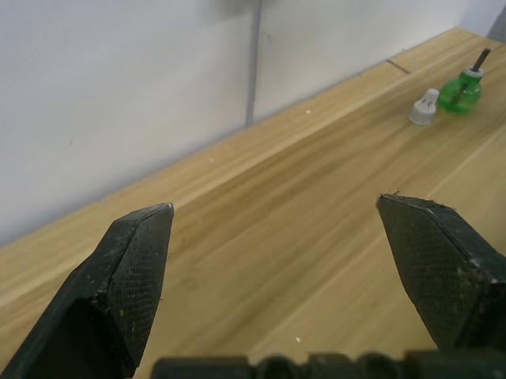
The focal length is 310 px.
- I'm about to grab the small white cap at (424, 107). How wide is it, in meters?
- Somewhere near 0.027 meters.
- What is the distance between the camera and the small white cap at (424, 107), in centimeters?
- Somewhere near 38.5 centimeters.
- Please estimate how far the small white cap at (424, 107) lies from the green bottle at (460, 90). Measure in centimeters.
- Approximately 6.0 centimeters.
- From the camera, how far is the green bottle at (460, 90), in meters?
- That's 0.397 meters.
